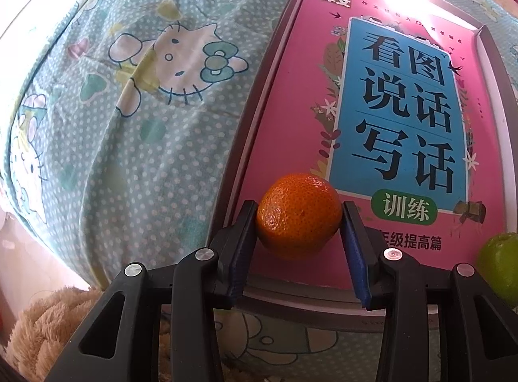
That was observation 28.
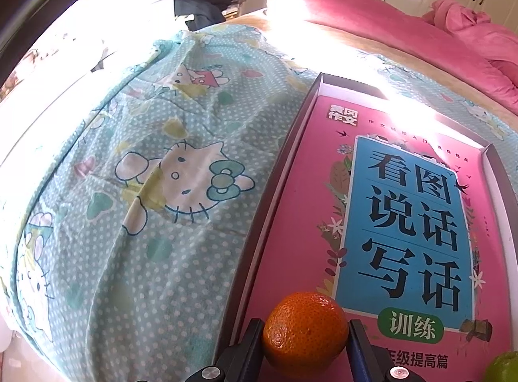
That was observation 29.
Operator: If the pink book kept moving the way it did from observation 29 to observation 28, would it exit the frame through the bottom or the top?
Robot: the top
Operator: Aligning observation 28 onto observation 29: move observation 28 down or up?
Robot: down
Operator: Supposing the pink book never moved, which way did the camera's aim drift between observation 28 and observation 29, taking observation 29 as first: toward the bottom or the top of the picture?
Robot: the bottom
